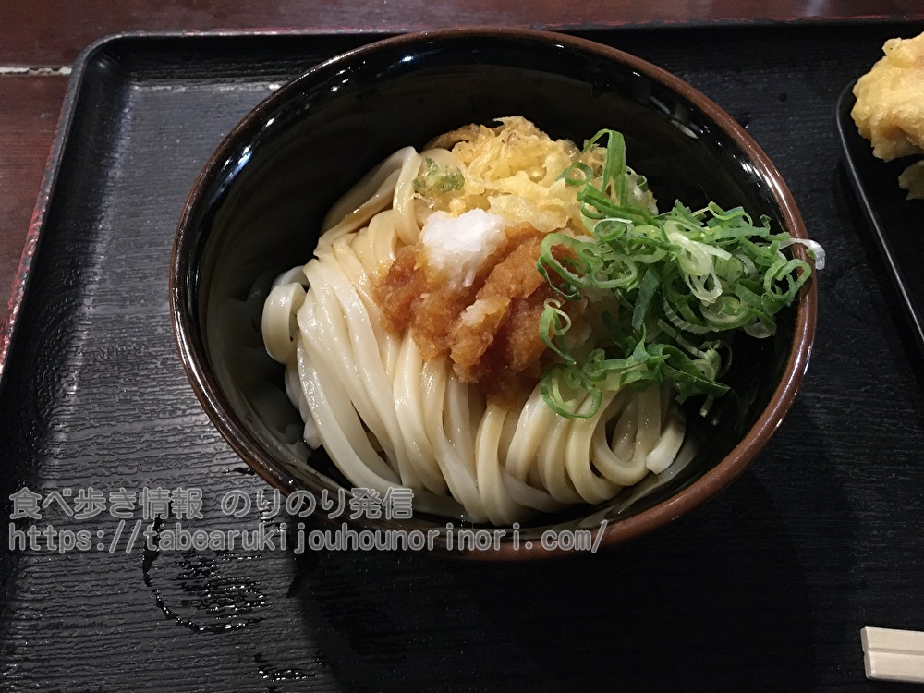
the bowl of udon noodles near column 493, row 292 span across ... 17 cm.
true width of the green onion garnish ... 7 cm.
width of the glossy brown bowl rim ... 16 cm.
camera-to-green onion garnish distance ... 23 cm.
